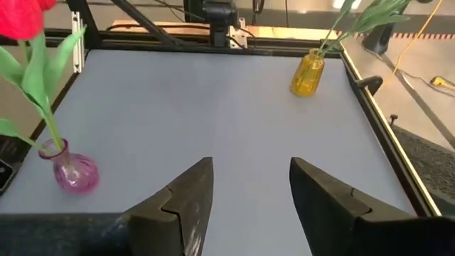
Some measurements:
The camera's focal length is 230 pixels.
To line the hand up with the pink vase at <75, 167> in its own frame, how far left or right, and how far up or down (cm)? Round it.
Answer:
25 centimetres to the left, then 12 centimetres down
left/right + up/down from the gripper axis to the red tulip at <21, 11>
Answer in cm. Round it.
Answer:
17 centimetres to the left, then 8 centimetres up
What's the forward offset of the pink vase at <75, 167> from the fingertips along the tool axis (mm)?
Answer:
215 millimetres
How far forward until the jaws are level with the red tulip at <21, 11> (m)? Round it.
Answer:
0.09 metres
